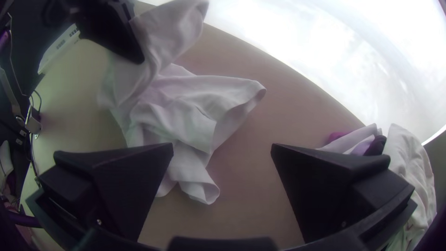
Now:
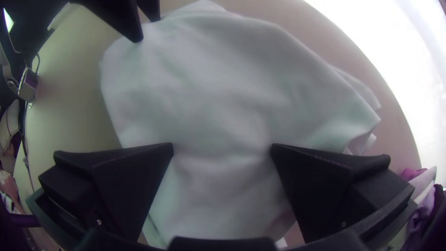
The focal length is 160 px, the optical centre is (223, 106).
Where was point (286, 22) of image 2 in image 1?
[208, 55]
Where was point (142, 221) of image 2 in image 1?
on the gripper
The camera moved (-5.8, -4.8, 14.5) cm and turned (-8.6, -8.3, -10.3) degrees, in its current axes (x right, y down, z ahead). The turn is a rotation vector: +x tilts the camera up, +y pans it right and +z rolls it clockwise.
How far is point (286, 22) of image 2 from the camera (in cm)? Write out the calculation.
Match in image 1: (208, 55)
Lens distortion: too large to triangulate
Depth: about 22.4 cm
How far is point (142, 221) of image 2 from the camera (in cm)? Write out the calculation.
Match in image 1: it moves with the camera, so can't triangulate
Depth: about 6.1 cm
